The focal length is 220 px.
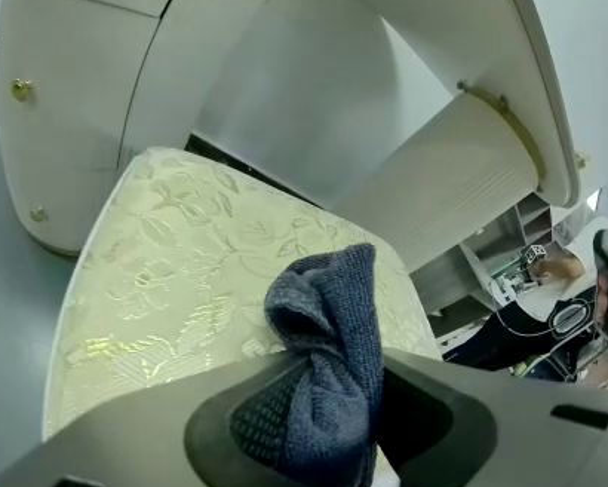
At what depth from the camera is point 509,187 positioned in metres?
0.330

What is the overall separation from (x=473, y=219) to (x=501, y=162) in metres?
0.134

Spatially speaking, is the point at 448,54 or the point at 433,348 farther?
the point at 448,54

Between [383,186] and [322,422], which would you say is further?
[383,186]

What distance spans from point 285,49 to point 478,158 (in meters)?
0.598

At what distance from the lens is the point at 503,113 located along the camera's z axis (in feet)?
0.925

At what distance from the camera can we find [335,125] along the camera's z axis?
0.727m

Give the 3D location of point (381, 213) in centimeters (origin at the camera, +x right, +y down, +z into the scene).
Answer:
(17.8, -7.1, 49.1)

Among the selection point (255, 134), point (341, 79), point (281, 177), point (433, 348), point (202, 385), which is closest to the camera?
point (202, 385)

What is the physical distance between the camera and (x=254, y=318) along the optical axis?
0.439 feet

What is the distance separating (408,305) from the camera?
239mm

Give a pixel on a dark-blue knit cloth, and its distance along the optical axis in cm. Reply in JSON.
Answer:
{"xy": [329, 348], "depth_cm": 8.3}

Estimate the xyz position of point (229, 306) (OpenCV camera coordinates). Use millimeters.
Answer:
(-45, 38, 131)

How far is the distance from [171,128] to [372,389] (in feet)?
1.426

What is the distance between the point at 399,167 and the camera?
0.461m

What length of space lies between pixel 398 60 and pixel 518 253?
135.1 cm

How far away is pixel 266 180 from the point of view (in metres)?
0.907

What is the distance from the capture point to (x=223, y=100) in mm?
649
